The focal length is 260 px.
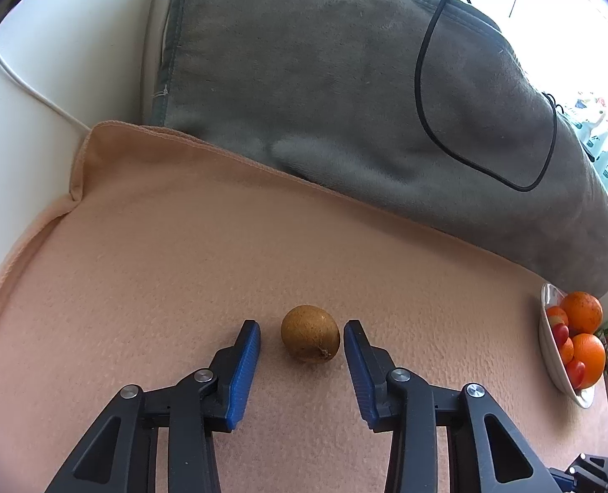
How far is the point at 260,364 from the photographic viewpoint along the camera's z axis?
11.0 cm

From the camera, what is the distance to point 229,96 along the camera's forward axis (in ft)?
0.558

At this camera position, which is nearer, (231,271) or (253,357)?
(253,357)

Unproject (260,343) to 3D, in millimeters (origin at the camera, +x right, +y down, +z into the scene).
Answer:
(-21, 46, 115)

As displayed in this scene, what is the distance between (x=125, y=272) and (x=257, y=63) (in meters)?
0.166

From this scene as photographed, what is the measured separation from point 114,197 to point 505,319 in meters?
0.349

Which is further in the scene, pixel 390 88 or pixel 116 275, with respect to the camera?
pixel 390 88

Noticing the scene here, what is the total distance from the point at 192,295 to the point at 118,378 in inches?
2.33

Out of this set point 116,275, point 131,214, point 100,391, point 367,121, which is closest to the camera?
point 100,391

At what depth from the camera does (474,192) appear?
0.179m

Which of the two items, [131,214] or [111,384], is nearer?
[111,384]

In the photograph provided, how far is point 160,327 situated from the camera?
10.5 cm

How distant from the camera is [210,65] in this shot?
0.151m

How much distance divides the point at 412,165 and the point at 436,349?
0.138 metres

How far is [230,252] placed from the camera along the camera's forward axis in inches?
5.82

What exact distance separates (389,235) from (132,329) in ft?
0.628

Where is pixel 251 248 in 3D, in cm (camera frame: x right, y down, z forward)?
(-3.2, 0.1, 15.5)

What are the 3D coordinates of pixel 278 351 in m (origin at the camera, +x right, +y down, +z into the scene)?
(-0.012, 0.051, 0.117)

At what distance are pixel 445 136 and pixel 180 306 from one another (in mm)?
208

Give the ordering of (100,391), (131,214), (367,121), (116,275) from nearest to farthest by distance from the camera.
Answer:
(100,391) → (116,275) → (131,214) → (367,121)

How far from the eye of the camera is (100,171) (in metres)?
0.141

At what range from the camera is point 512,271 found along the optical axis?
0.227 metres

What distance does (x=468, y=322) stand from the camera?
6.56 inches
